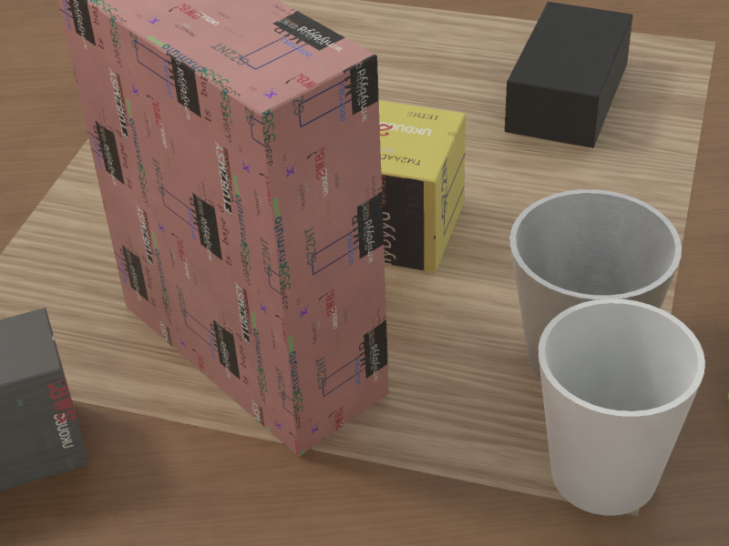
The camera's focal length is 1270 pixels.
How far is the box at 568,74 from the cup at 589,256, in mm? Just the number. 179
camera to the box at 568,74 distance pls
Answer in mm. Just the number. 817
Tell me how far it is between pixel 136,263 and pixel 632,37. Answer in mm. Just the number. 433
distance camera the cup at 589,256
Answer in mm. Just the number. 683
Need depth of pixel 150,261 from the camera. Answer in mm. Just the number. 665
What is the depth value of pixel 325,160, in mm? Just the number. 541
